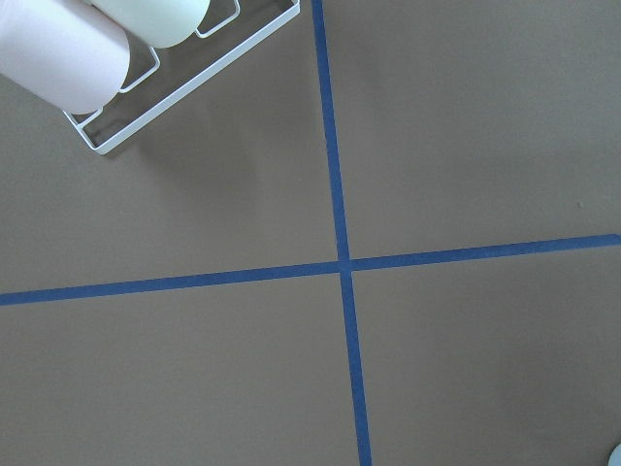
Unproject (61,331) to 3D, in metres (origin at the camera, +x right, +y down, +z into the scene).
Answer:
(-0.213, 0.082, 0.385)

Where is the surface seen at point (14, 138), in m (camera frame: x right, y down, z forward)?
(-0.271, -0.089, 0.410)

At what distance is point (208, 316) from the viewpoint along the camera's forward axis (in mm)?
383

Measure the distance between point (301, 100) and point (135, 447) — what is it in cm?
32.7

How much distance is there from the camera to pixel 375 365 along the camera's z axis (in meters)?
0.373

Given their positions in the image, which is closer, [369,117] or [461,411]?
[461,411]

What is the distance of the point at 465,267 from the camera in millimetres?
382

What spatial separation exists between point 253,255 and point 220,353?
0.283ft

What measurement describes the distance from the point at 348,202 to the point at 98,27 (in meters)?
0.226

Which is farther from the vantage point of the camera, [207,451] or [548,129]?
[548,129]

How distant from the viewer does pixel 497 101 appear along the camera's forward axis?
15.80 inches

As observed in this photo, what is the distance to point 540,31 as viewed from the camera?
1.343 ft

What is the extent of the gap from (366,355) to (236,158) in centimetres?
20.4

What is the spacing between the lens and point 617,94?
399mm

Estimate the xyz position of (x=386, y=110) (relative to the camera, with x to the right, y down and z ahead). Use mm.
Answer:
(68, -112, 403)

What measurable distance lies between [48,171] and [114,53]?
15.4 centimetres

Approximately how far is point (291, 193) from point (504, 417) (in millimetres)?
255

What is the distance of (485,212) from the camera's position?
0.388 meters

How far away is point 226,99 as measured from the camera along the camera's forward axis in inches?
16.08

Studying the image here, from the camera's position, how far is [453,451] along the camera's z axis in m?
0.362

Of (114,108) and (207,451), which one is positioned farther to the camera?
(114,108)
